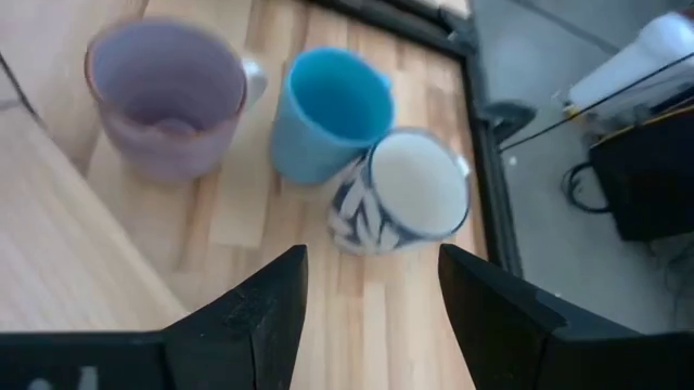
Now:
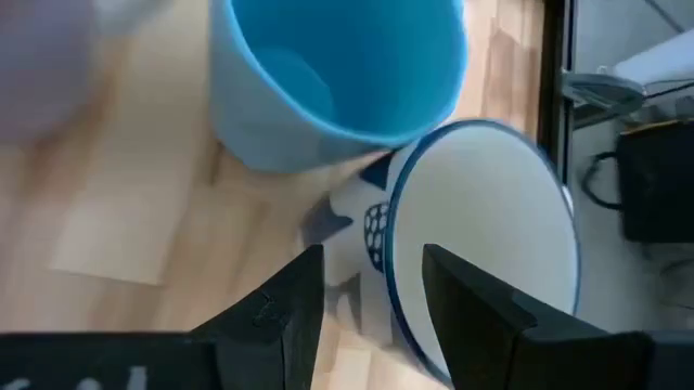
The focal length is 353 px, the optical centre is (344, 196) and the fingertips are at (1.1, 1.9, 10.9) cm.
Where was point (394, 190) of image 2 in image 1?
[368, 171]
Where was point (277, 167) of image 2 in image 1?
[312, 179]
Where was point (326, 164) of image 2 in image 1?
[339, 166]
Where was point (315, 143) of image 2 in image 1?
[333, 151]
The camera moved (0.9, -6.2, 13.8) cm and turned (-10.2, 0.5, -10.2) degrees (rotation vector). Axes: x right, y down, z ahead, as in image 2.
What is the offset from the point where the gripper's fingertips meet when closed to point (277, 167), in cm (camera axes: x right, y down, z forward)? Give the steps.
Same point in image 1: (312, 179)
Lens distortion: small
Corrected for the turn = (312, 179) rotated by (10.2, -0.5, 10.2) degrees = (317, 109)
Parallax in y = 109 - 167 = -58 px
Pixels from centre = 109 - 196 = -87 px
Depth = (focal length * move down - pixels from centre * move ahead) / parallax = (353 * (-6.2) - (-87) * 13.8) / (-58) = (-2188.6 - (-1200.6)) / (-58) = -988 / (-58) = 17.0 cm
Right of the camera = (x - centre x) * depth / focal length = (277 - 344) * 17.0 / 353 = -3.2 cm
Down from the camera = (y - centre y) * depth / focal length = (167 - 196) * 17.0 / 353 = -1.4 cm
From the fingertips = (right, down, depth) - fingertips = (-3.2, -1.4, 17.0) - (1.1, 1.9, 10.9) = (-4.3, -3.3, 6.1) cm
Would the fingertips close on that exact spot? no
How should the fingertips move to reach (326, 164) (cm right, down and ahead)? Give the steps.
Same point in image 1: (339, 166)
Lens distortion: small
Corrected for the turn = (339, 166) rotated by (10.2, -0.5, 10.2) degrees = (347, 101)
Parallax in y = 101 - 164 = -63 px
Pixels from centre = 101 - 196 = -95 px
Depth = (focal length * move down - pixels from centre * move ahead) / parallax = (353 * (-6.2) - (-95) * 13.8) / (-63) = (-2188.6 - (-1311)) / (-63) = -877.6 / (-63) = 13.9 cm
Right of the camera = (x - centre x) * depth / focal length = (326 - 344) * 13.9 / 353 = -0.7 cm
Down from the camera = (y - centre y) * depth / focal length = (164 - 196) * 13.9 / 353 = -1.3 cm
From the fingertips = (right, down, depth) - fingertips = (-0.7, -1.3, 13.9) - (1.1, 1.9, 10.9) = (-1.8, -3.2, 3.0) cm
Would the fingertips close on that exact spot? no
